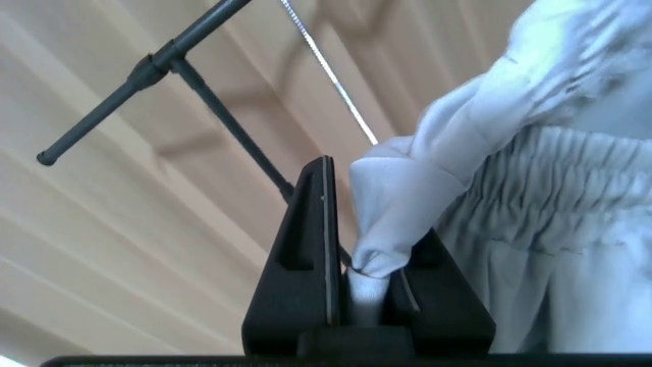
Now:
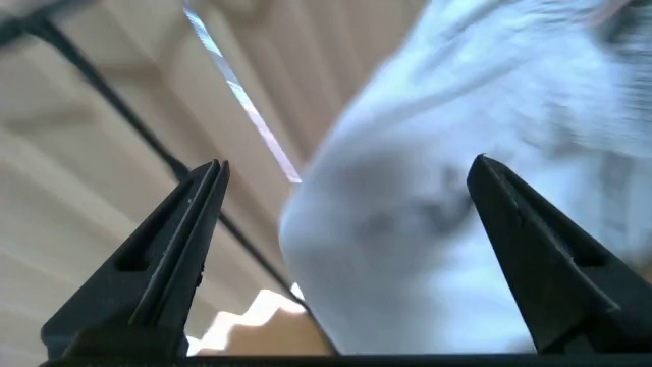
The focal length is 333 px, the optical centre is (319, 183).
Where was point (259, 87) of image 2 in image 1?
[373, 106]
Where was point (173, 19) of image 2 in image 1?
[290, 45]
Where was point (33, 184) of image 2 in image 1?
[175, 202]
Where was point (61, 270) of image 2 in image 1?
[194, 280]
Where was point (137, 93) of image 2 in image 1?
[258, 119]
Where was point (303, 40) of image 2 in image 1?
[422, 51]
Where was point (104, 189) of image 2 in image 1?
[229, 209]
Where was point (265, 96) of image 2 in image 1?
[380, 115]
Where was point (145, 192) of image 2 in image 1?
[263, 213]
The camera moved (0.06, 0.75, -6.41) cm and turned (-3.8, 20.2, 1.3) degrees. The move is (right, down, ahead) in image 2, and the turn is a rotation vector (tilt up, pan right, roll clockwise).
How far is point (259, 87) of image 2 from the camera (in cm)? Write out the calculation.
In image 1: (373, 106)
Lens distortion: small
With the camera's turn undone = (373, 106) rotated by (3.8, -20.2, -1.3) degrees = (252, 82)
Shift in x = 252 − 259 = -7 px, too small to triangulate
Depth by eye ≈ 72.0 cm
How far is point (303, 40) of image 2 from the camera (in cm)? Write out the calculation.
In image 1: (422, 51)
Lens distortion: small
With the camera's turn undone = (422, 51) rotated by (3.8, -20.2, -1.3) degrees = (299, 30)
Shift in y = 30 − 40 = -10 px
Pixels from centre = 30 − 183 = -153 px
Depth = (focal length × move down − pixels from centre × move ahead) ÷ shift = (333 × 0.75 − (-153) × (-6.41)) ÷ (-10) = (249.75 − 980.73) ÷ (-10) = -730.98 ÷ (-10) = 73.1 cm
